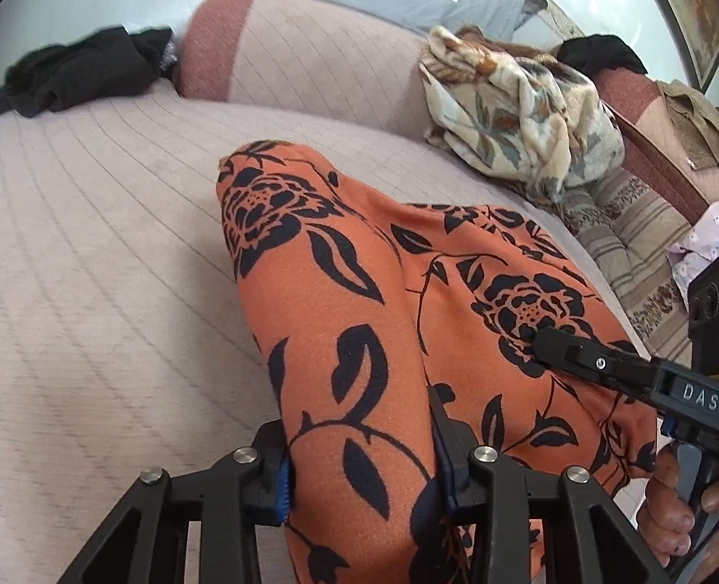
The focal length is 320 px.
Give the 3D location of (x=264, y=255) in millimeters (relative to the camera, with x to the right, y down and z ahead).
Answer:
(-33, -13, 109)

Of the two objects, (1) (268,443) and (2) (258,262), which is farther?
(2) (258,262)

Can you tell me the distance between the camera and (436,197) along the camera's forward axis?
0.372 metres

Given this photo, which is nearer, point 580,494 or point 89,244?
point 580,494

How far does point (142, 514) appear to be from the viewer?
48 millimetres

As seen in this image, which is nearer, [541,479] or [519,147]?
[541,479]

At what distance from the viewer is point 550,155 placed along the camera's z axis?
434 mm

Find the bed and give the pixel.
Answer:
[77, 267]

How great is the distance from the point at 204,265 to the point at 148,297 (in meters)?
0.043

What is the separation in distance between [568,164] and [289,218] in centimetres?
51.6

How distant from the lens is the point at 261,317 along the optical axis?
3.97 inches

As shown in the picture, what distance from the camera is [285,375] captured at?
0.290ft

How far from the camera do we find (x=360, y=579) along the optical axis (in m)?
0.057

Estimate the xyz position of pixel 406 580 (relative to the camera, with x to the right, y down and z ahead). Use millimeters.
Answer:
(12, 73, 56)

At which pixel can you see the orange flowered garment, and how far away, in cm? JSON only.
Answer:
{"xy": [363, 371], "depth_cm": 8.3}

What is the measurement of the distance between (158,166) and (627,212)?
0.817m

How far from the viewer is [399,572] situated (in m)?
0.057

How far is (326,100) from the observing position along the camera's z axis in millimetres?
458

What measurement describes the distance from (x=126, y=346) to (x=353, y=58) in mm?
518
